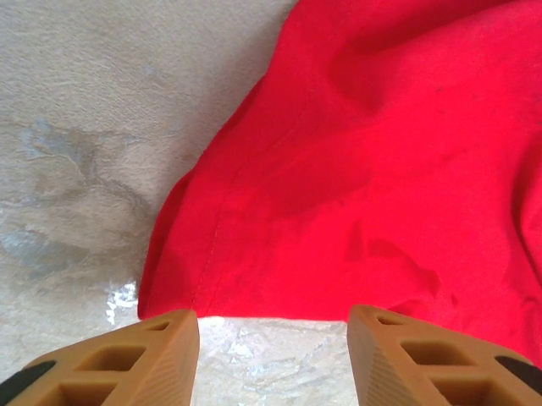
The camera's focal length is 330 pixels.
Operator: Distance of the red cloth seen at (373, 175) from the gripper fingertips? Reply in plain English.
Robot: The straight-line distance between the gripper tips and the red cloth seen at (373, 175) is 6.9 cm.
